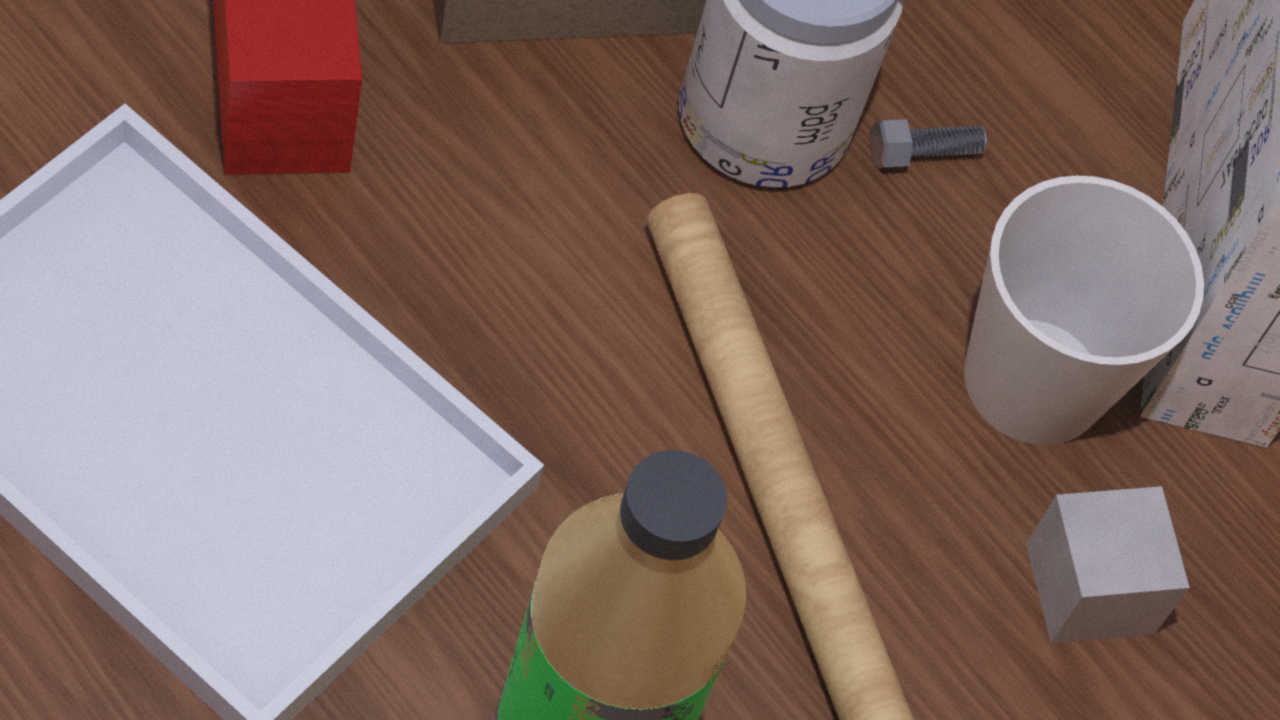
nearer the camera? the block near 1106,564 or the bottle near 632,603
the bottle
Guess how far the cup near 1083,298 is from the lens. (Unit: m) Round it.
approximately 1.14 m
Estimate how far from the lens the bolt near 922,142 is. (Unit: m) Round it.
approximately 1.18 m
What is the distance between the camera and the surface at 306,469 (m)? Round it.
approximately 1.08 m
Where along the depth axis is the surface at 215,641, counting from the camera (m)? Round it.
approximately 1.04 m
